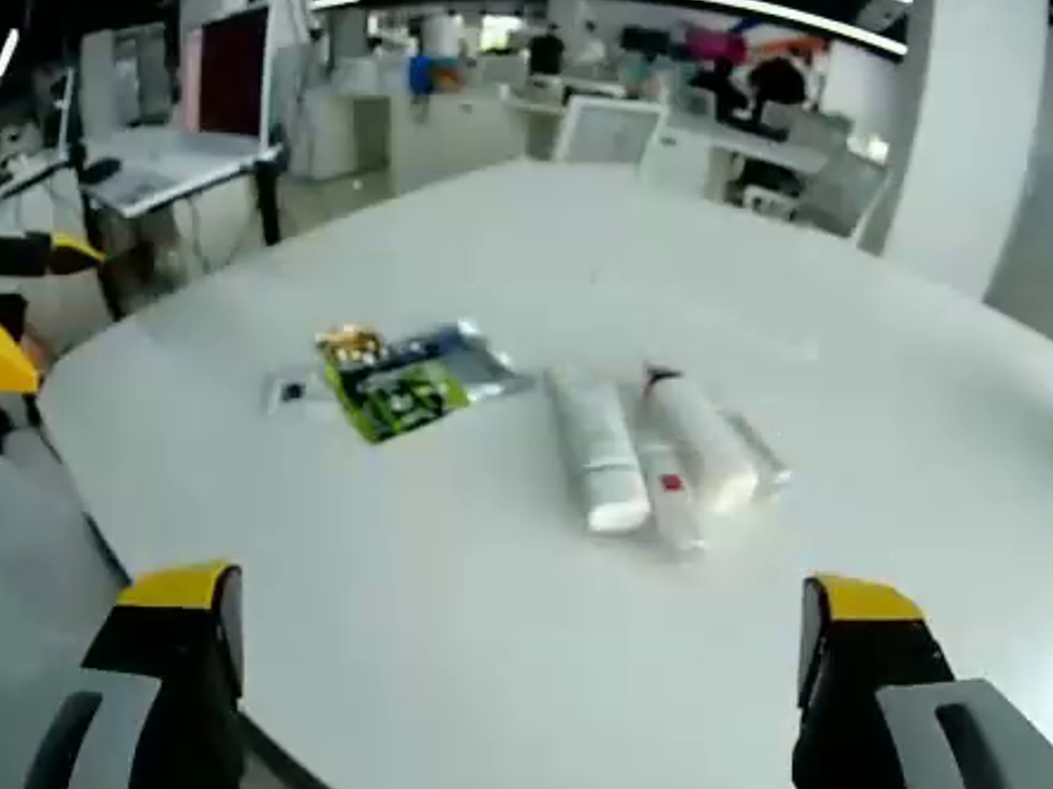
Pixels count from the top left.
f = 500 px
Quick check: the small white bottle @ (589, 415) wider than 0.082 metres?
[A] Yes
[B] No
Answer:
[B]
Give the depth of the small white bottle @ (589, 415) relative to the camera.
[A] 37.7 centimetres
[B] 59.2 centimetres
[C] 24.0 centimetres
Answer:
[A]
